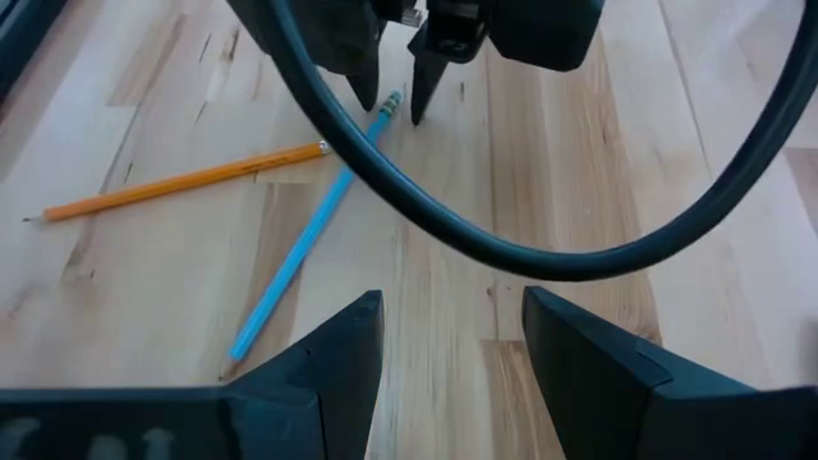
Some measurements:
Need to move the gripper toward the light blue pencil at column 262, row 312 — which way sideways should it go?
left
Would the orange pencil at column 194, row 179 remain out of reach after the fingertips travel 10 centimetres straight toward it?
yes
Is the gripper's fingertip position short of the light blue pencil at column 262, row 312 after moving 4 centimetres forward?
yes
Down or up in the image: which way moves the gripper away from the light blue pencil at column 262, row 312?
up
